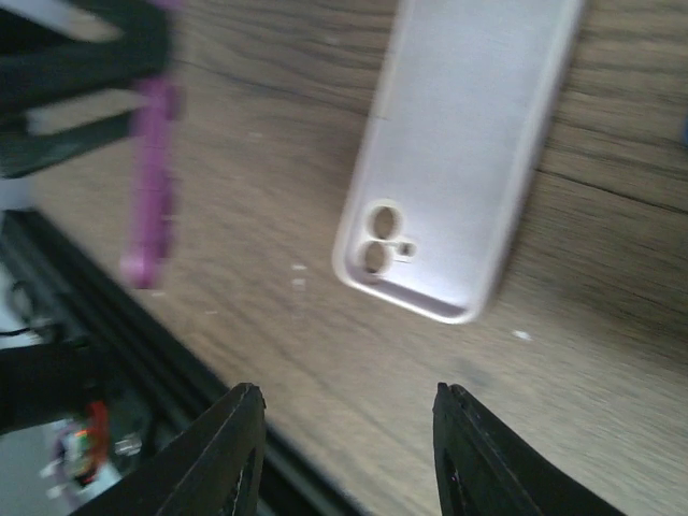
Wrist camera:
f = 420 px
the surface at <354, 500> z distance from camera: 0.211 metres.
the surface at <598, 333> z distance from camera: 0.155 metres.
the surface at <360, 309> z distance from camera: 0.214 metres.
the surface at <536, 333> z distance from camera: 0.167 metres.
